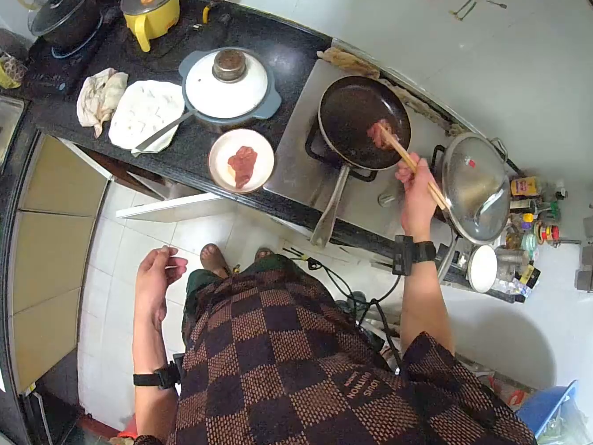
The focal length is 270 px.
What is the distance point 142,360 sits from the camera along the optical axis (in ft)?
1.144

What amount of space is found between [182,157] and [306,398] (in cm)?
60.6

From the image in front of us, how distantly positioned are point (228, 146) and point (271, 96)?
15.8 cm

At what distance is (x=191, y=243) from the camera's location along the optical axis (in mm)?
1331

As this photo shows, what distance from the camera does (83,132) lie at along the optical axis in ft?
1.923

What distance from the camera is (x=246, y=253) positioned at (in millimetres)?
1441

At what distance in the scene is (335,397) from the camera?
22.3 cm

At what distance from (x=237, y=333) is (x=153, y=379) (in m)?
0.195

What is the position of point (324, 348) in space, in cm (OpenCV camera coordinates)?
(3.3, 15.6, 31.1)

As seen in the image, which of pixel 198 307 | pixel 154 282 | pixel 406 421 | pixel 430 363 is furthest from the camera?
pixel 198 307

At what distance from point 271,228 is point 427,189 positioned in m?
1.020

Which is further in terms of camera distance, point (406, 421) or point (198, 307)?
point (198, 307)

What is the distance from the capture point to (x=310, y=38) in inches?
27.58

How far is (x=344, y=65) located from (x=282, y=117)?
0.864ft

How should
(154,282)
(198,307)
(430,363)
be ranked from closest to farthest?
1. (430,363)
2. (154,282)
3. (198,307)

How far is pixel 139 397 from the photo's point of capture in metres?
0.320

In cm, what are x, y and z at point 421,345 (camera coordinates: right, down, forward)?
(18.0, 17.8, 33.5)

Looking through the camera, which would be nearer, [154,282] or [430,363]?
[430,363]

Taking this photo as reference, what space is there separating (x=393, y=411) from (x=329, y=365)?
96 mm

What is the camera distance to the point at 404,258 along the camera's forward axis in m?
0.439

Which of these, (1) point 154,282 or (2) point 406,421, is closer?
(2) point 406,421

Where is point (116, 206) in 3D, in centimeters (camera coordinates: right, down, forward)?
(-98.1, -9.3, 124.3)

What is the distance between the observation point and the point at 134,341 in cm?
36.1
